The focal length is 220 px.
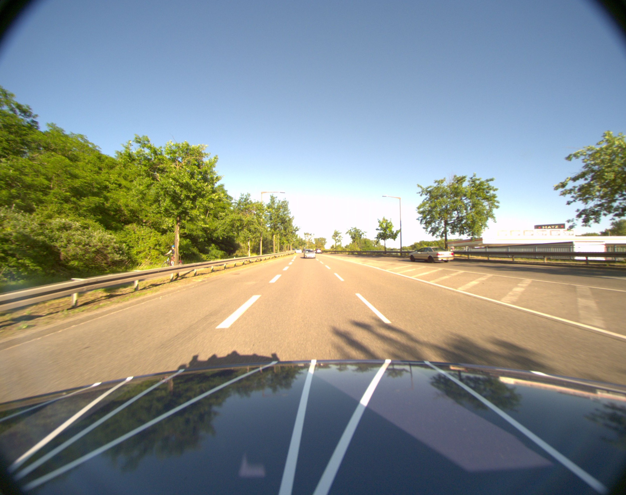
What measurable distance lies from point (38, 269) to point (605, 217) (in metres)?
29.5

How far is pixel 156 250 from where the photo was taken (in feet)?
64.1

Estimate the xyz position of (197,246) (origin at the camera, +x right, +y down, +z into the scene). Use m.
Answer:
(-12.44, -0.33, 23.48)

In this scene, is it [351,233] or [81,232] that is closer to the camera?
[81,232]

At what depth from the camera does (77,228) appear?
35.0 ft

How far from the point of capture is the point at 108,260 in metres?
12.4

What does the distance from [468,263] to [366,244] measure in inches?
1327

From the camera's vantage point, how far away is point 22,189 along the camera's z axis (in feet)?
37.3

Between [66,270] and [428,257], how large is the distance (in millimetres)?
23613

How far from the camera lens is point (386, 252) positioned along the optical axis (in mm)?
36236

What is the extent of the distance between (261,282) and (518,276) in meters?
12.3

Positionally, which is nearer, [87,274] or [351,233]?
[87,274]

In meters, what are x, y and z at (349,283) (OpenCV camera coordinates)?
(1.63, 1.54, 10.07)

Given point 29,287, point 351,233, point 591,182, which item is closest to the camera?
point 29,287

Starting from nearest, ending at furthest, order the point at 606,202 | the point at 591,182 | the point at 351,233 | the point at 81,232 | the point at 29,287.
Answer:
the point at 29,287, the point at 81,232, the point at 591,182, the point at 606,202, the point at 351,233

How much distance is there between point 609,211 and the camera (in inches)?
477

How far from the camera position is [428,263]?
62.8 ft

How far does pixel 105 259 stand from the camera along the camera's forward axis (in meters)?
12.2

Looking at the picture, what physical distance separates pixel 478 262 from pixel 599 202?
7250mm

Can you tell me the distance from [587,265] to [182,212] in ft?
70.7

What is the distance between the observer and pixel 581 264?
43.7 feet

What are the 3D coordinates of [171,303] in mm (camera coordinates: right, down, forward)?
(-4669, 1740, 7207)

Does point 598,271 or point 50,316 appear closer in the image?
point 50,316
